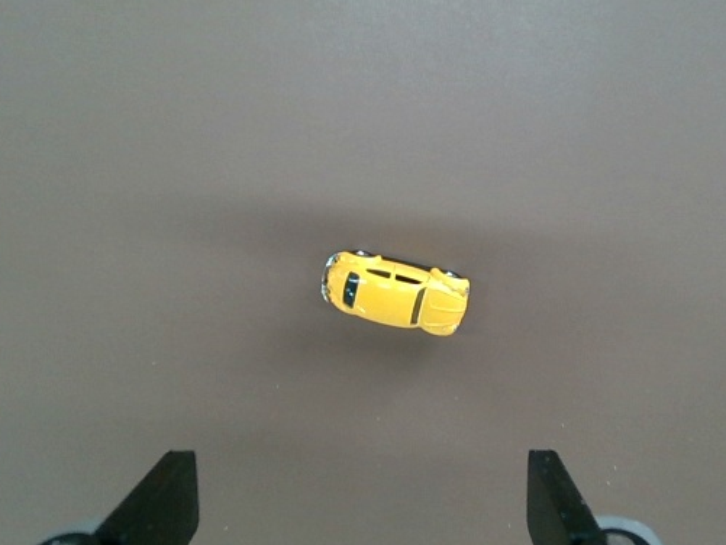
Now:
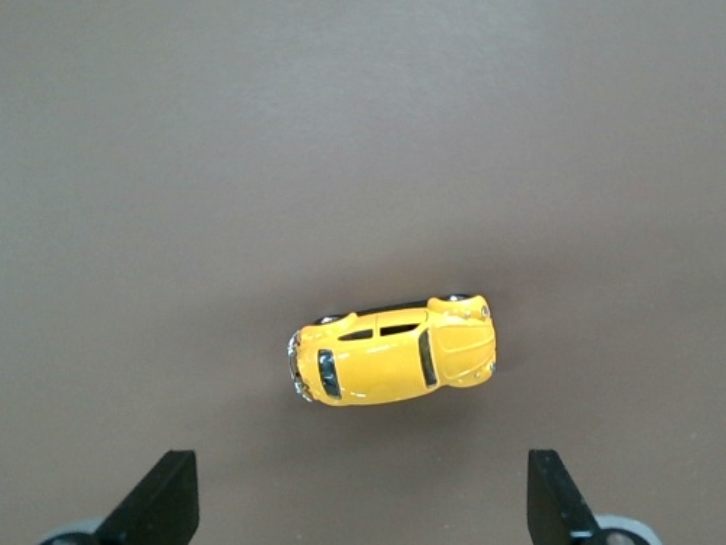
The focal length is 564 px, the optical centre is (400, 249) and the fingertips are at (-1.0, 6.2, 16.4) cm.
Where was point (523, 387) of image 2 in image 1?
[469, 349]
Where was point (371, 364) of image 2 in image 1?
[380, 295]
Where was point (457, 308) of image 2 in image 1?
[449, 281]
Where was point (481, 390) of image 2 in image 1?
[440, 339]
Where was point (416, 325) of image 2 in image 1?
[419, 282]
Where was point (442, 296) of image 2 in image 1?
[442, 269]
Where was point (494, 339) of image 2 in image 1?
[464, 311]
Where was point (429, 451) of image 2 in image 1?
[388, 365]
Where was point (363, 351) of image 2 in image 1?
[378, 284]
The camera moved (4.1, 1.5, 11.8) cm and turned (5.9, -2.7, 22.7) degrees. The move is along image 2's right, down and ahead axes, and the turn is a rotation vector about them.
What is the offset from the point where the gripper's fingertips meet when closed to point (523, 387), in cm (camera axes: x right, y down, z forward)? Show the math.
In image 1: (469, 349)
Lens distortion: small
Corrected for the turn = (469, 349) rotated by (-5.9, 2.7, -22.7) degrees = (543, 369)
Disparity in x = 543 - 523 = 20 px
Pixels from centre = 543 - 400 = 143 px
Depth = (focal length * move right - pixels from centre * move ahead) / disparity = (564 * 4.1 - 143 * 11.8) / 20 = (2312.4 - 1687.4) / 20 = 625 / 20 = 31.2 cm
Right of the camera = (x - centre x) * depth / focal length = (523 - 400) * 31.2 / 564 = 6.8 cm
Down from the camera = (y - centre y) * depth / focal length = (387 - 249) * 31.2 / 564 = 7.6 cm
Offset = (right, down, depth) - fingertips = (6.8, 7.6, 31.2) - (-1.0, 6.2, 16.4) = (7.8, 1.4, 14.8) cm
If I closed now, would that point be between the fingertips? no
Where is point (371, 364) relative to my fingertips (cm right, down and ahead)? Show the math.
In image 1: (380, 295)
Lens distortion: small
Corrected for the turn = (380, 295) rotated by (-5.9, 2.7, -22.7) degrees = (437, 352)
Disparity in x = 437 - 371 = 66 px
Pixels from centre = 437 - 400 = 37 px
Depth = (focal length * move right - pixels from centre * move ahead) / disparity = (564 * 4.1 - 37 * 11.8) / 66 = (2312.4 - 436.6) / 66 = 1875.8 / 66 = 28.4 cm
Right of the camera = (x - centre x) * depth / focal length = (371 - 400) * 28.4 / 564 = -1.5 cm
Down from the camera = (y - centre y) * depth / focal length = (364 - 249) * 28.4 / 564 = 5.8 cm
Offset = (right, down, depth) - fingertips = (-1.5, 5.8, 28.4) - (-1.0, 6.2, 16.4) = (-0.5, -0.4, 12.0) cm
If I closed now, would that point be between the fingertips? no
